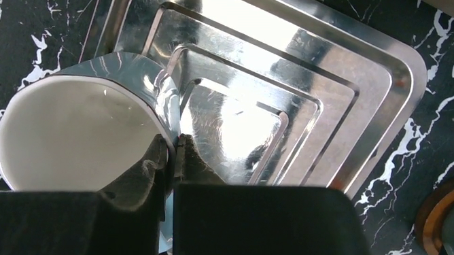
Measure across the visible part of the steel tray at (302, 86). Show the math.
True size ≈ 26.3 cm
Edge pixels: (96, 6), (386, 147)
Apparent size = √((386 − 96)² + (147 − 6)²) = 322 px
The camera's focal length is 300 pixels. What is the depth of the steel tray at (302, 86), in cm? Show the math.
Distance = focal length × true size ÷ apparent size = 300 × 26.3 ÷ 322 = 24.5 cm
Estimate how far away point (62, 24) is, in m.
0.22
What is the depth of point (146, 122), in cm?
20.5
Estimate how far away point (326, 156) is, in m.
0.26
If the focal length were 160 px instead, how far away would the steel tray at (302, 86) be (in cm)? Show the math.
Distance = focal length × true size ÷ apparent size = 160 × 26.3 ÷ 322 = 13.1 cm
